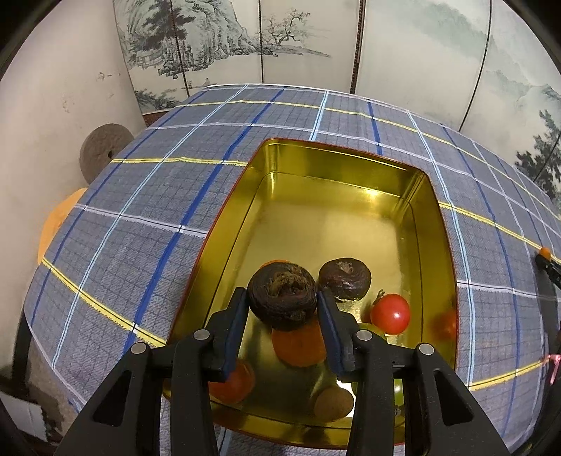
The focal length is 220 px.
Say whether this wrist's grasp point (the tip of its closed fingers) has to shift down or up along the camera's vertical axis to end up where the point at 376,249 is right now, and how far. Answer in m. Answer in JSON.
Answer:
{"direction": "up", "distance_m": 0.024}

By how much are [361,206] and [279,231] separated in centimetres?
9.2

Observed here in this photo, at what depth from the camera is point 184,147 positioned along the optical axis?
0.290 metres

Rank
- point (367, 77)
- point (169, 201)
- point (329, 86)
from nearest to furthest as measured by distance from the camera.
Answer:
1. point (169, 201)
2. point (367, 77)
3. point (329, 86)

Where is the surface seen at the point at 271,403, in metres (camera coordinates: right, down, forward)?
(-0.006, 0.116, 0.118)

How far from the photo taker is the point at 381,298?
0.461 feet

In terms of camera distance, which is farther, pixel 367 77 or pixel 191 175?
pixel 367 77

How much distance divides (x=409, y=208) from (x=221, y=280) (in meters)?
0.210

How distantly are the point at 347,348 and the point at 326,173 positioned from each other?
192mm

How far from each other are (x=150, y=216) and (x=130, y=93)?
5.261 feet

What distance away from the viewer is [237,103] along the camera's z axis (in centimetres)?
38.2

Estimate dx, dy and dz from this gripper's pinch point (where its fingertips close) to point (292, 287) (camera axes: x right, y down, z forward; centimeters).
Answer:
(0.6, -0.9, -2.5)

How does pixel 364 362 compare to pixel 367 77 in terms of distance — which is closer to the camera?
pixel 364 362

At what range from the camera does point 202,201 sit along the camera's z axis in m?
0.223

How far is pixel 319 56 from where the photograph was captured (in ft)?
2.067

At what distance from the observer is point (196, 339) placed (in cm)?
7.1

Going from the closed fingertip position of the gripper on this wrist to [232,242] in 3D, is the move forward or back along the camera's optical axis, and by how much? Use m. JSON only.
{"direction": "forward", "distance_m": 0.055}

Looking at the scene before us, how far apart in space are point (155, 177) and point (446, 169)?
0.447 m

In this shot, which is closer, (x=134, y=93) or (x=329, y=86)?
(x=329, y=86)

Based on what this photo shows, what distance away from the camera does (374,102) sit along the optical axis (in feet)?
1.338

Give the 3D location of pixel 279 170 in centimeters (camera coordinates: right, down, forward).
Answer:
(-0.2, -7.4, 23.1)

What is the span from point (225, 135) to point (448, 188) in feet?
1.147

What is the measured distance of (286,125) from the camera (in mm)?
317

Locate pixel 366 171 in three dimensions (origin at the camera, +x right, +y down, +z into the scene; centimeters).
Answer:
(9.1, -7.0, 20.9)

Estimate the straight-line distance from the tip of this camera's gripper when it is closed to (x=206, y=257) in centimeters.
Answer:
5.3

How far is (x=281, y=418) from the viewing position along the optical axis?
111 mm

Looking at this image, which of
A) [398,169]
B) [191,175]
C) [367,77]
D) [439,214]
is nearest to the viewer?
[439,214]
